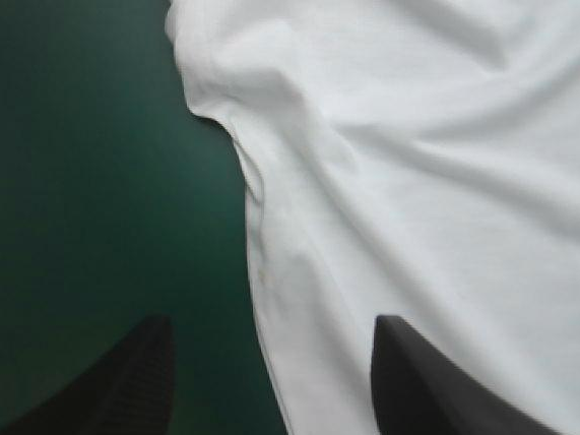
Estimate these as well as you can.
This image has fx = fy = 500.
- measured fingertip distance to the white T-shirt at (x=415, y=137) (centimeters): 13
